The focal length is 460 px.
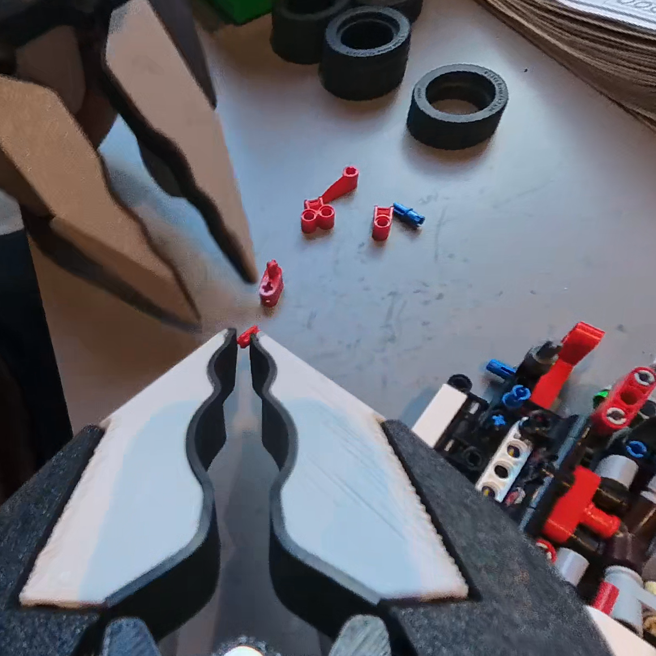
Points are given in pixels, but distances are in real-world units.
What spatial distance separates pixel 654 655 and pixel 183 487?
0.101m

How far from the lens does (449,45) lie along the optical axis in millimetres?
286

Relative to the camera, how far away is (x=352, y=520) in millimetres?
74

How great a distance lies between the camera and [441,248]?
21.6cm

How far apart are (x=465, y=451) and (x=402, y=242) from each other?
10.1 cm

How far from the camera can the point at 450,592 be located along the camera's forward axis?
0.065 meters

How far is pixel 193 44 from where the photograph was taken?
0.166 m

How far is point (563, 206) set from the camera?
0.748ft

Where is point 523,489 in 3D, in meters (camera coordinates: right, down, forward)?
(0.054, 0.047, 0.137)

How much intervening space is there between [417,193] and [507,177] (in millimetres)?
41

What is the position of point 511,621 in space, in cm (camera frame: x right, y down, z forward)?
(2.4, 4.0, 6.2)

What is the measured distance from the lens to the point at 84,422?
6.61 inches

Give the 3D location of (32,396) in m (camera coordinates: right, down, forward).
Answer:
(-0.200, 0.046, 0.275)

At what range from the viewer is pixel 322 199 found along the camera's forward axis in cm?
22.0

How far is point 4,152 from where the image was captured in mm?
135
